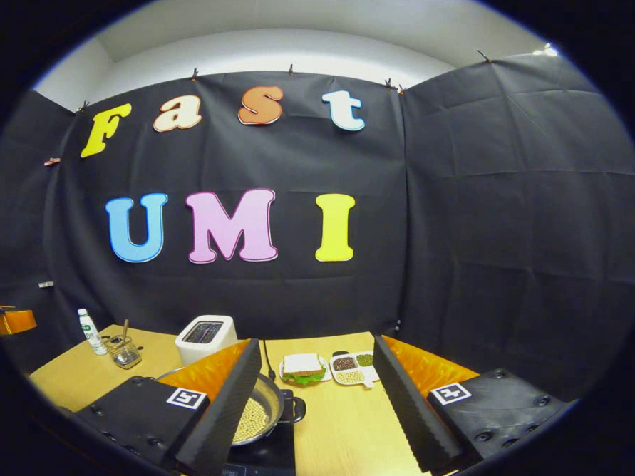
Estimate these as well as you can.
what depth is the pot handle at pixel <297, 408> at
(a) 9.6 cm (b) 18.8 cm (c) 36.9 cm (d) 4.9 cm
(c)
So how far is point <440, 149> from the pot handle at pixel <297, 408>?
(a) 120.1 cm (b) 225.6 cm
(a)
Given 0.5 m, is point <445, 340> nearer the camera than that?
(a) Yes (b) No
(b)
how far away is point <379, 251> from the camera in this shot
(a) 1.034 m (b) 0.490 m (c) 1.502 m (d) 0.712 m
(a)
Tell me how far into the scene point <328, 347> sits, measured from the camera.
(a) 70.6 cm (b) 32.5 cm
(a)
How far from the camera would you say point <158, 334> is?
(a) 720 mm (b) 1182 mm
(a)
